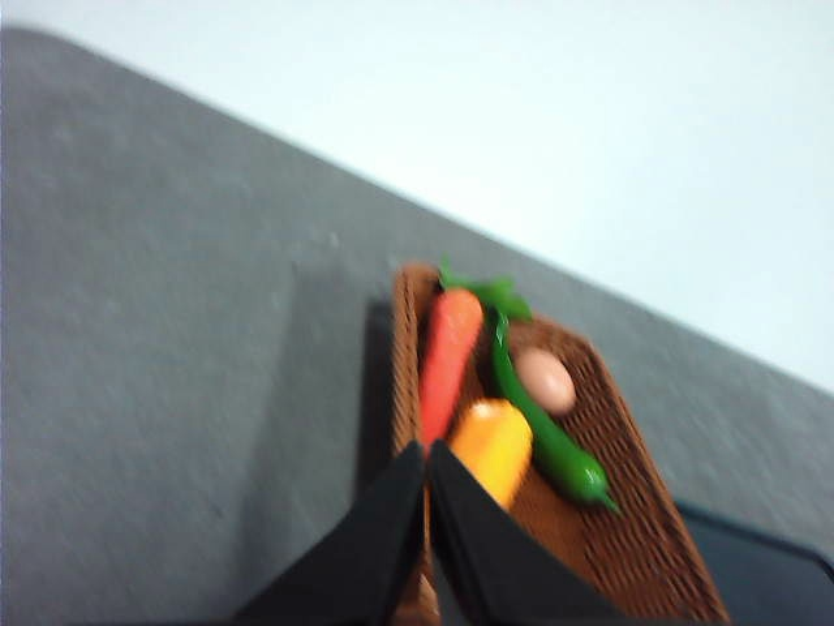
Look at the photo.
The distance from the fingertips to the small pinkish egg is 356 mm.
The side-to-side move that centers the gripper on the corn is 36 mm to the right.
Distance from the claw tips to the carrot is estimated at 283 mm.
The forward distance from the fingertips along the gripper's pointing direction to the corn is 186 mm.
